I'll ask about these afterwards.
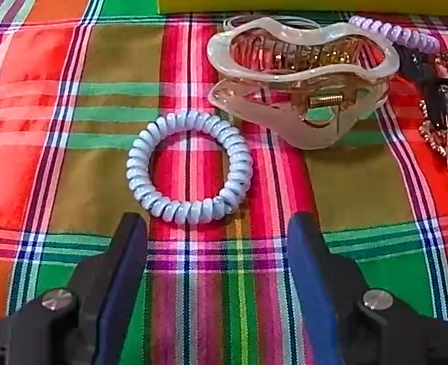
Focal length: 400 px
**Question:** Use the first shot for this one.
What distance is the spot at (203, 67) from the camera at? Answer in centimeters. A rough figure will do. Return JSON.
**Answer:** {"answer_cm": 20}

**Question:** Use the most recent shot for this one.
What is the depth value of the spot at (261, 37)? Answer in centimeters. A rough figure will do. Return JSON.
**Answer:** {"answer_cm": 17}

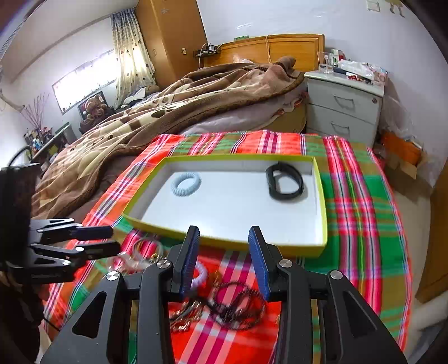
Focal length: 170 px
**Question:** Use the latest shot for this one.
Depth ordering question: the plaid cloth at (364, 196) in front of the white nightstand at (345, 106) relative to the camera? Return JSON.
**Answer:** {"answer": true}

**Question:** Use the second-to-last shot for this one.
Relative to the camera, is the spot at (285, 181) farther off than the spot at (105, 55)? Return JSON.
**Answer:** {"answer": false}

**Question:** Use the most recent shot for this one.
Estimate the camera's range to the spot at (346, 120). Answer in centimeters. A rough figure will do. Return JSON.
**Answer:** {"answer_cm": 60}

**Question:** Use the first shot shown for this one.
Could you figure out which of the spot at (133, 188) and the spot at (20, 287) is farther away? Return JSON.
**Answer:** {"answer": "spot at (133, 188)"}

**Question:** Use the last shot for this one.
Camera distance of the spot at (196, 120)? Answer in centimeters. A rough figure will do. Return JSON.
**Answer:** {"answer_cm": 56}

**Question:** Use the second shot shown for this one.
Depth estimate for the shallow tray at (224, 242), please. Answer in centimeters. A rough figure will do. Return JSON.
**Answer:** {"answer_cm": 18}

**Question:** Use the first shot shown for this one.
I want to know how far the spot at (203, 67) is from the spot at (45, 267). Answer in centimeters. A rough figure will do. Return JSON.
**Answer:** {"answer_cm": 12}

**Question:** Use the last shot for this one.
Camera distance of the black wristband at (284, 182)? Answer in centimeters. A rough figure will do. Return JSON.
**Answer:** {"answer_cm": 26}

